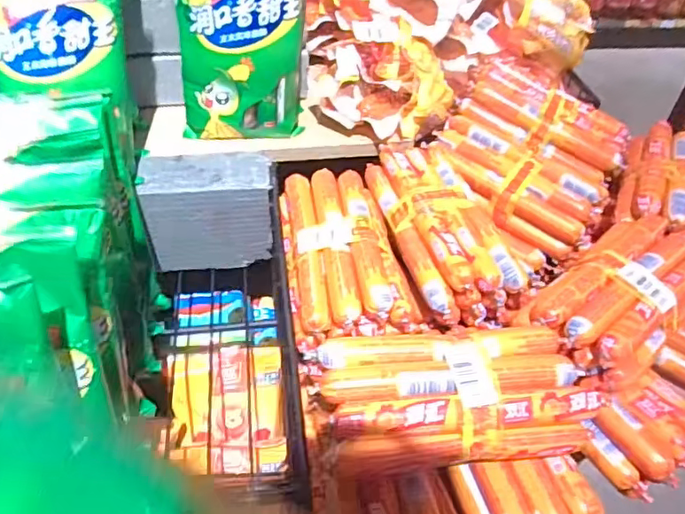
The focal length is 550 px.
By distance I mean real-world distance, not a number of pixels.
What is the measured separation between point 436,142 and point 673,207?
209 millimetres

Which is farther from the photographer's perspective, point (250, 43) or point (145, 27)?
point (145, 27)

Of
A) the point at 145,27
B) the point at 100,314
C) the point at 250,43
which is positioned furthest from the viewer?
the point at 145,27

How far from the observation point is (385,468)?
0.31 metres

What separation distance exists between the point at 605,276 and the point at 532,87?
23.9 cm

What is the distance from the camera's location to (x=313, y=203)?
1.443 ft

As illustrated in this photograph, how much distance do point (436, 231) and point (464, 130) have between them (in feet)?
0.52

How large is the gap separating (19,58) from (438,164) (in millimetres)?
328

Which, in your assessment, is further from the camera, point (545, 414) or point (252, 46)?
point (252, 46)

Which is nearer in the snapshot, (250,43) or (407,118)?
(250,43)

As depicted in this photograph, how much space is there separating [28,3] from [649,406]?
51.2 centimetres

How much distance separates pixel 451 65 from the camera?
1.957 ft

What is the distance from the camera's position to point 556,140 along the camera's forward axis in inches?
20.93

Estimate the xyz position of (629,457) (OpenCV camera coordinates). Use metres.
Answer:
(0.194, 0.136, 0.375)

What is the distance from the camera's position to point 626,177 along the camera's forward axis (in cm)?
51.8

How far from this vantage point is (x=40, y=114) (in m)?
0.37

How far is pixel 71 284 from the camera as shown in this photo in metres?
0.29

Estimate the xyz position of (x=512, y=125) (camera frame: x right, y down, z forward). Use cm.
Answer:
(16.3, -12.6, 53.2)

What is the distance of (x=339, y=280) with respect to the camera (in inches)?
14.88

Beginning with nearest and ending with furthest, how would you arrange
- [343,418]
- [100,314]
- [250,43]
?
[343,418] < [100,314] < [250,43]

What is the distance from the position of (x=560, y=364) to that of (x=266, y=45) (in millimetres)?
322

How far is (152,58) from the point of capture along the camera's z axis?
50.3 cm

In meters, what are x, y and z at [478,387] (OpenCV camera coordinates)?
(0.078, 0.075, 0.318)
